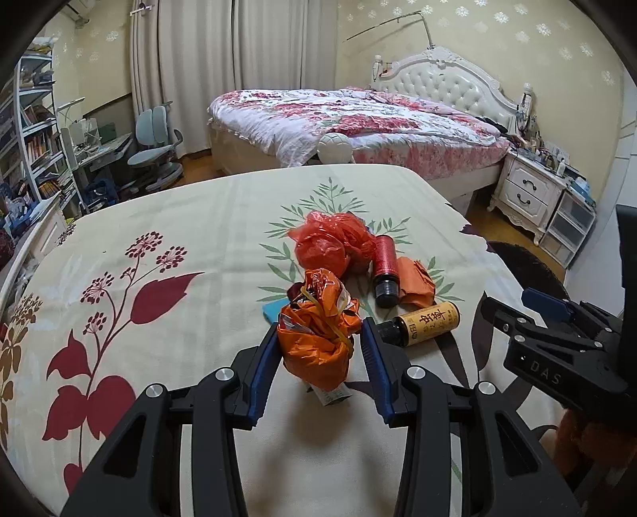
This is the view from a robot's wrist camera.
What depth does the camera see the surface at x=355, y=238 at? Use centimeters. 19.2
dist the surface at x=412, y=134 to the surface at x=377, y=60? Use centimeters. 245.7
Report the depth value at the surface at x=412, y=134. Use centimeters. 78.9
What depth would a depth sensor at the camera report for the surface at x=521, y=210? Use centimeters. 135.2
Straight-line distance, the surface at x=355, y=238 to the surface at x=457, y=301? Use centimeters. 11.6
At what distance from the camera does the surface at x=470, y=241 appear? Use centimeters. 27.4
